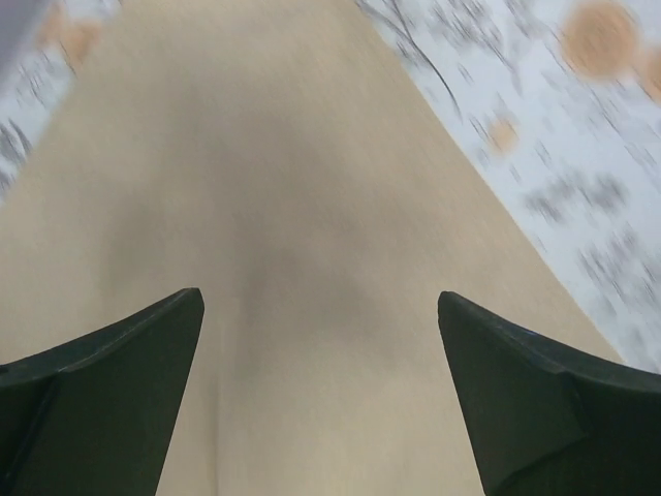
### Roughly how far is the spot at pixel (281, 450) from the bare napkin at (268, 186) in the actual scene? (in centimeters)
14.2cm.

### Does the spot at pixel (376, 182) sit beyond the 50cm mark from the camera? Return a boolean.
False

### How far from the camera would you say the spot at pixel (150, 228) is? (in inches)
8.3in.

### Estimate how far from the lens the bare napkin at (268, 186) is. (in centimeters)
20.7cm.

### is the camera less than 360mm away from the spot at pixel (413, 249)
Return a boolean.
True

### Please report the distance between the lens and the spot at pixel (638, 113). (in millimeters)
202mm.

